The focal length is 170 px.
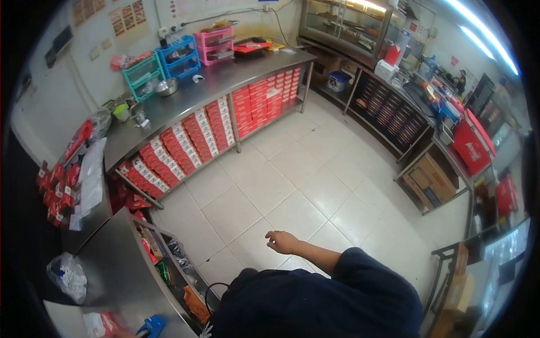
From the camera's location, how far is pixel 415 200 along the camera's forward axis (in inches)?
56.32

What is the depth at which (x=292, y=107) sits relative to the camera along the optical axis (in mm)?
1957

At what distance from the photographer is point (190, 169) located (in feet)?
4.548

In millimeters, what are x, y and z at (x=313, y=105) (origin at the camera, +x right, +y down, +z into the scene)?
(583, -899, 2150)

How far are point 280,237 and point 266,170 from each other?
45.69 inches

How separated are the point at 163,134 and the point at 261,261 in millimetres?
1285

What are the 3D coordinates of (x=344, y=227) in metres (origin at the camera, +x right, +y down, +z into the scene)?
(0.673, 0.492, 1.422)

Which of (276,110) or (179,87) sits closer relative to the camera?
(179,87)

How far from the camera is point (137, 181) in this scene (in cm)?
98.7

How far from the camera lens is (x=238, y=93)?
47.10 inches

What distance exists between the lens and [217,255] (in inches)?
48.90

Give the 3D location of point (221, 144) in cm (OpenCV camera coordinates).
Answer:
(-42.9, -24.5, 146.4)

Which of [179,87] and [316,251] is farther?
[179,87]

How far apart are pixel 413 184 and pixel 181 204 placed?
91.32 inches

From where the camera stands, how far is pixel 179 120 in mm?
975

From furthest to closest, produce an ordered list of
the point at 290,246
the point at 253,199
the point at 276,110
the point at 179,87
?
the point at 276,110 > the point at 253,199 > the point at 179,87 > the point at 290,246

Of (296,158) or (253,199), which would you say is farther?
(296,158)

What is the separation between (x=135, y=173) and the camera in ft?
3.093

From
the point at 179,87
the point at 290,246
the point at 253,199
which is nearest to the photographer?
the point at 290,246

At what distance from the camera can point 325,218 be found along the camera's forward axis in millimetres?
1453

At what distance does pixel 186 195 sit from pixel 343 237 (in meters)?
1.473

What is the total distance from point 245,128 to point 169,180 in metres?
0.820

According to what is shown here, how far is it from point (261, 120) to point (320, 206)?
97.6cm
